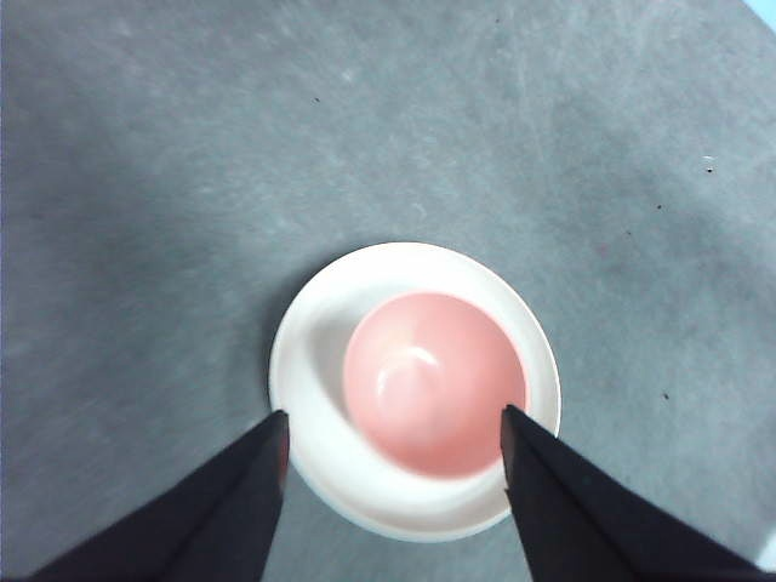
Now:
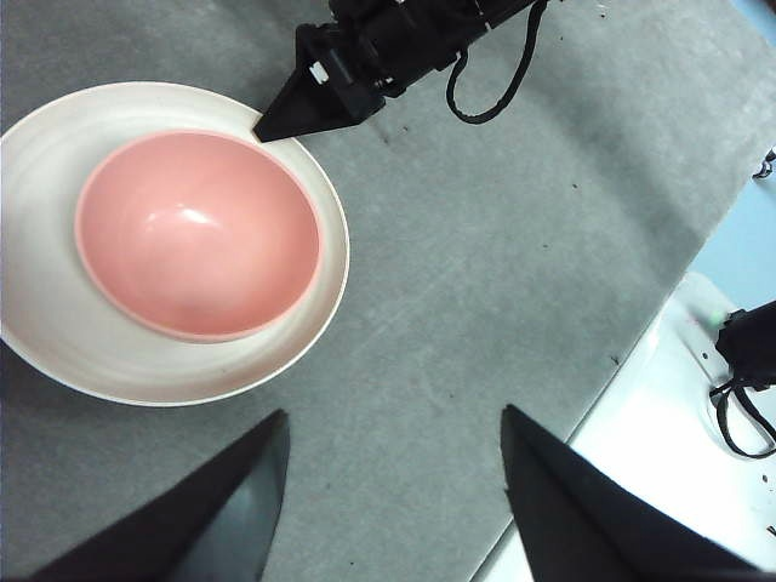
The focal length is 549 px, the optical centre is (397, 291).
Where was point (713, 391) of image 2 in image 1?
out of view
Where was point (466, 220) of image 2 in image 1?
hidden
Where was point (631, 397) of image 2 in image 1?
out of view
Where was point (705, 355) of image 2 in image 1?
out of view
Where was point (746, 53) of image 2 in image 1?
out of view
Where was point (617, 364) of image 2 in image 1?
out of view
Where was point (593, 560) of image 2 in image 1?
on the gripper
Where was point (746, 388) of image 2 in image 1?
out of view
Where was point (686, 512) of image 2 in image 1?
out of view
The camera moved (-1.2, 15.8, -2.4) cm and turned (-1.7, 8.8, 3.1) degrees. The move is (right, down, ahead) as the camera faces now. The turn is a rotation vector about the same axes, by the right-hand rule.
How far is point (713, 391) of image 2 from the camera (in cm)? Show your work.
Same point in image 1: out of view, so can't triangulate
Depth ~ 46.4 cm
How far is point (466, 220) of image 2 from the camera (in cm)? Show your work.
Same point in image 1: hidden, so can't triangulate
Depth ~ 43.4 cm
